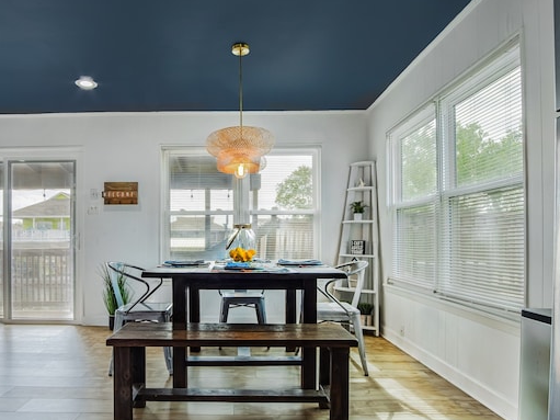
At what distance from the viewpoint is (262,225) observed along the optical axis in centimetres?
478

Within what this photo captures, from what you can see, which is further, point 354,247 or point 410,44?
point 354,247

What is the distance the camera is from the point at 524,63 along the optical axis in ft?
7.09

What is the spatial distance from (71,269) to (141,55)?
9.38 ft

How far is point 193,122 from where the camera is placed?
15.6ft

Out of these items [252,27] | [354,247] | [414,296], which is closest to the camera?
[252,27]

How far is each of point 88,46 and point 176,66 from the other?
0.69 metres

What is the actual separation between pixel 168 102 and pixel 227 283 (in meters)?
2.57

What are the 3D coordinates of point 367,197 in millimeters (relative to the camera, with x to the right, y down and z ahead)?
(992, -136, 4626)

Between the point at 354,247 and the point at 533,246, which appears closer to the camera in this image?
the point at 533,246

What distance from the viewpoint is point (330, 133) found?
15.7ft

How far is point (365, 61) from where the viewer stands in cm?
340

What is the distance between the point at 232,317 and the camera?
15.4ft

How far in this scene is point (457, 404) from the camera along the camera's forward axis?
2.52m

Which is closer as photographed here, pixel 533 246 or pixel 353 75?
pixel 533 246

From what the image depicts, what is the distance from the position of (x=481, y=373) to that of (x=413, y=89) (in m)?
2.29

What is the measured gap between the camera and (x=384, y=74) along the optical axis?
3.66 meters

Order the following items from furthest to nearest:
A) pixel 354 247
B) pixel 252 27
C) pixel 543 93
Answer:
pixel 354 247
pixel 252 27
pixel 543 93

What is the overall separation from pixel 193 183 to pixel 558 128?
412 cm

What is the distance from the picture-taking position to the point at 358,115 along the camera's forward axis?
4.80 metres

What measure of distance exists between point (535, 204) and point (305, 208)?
290 centimetres

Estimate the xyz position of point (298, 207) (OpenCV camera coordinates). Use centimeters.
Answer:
(22, -3, 481)

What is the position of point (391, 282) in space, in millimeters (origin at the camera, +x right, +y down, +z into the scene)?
(1118, 725, 4090)
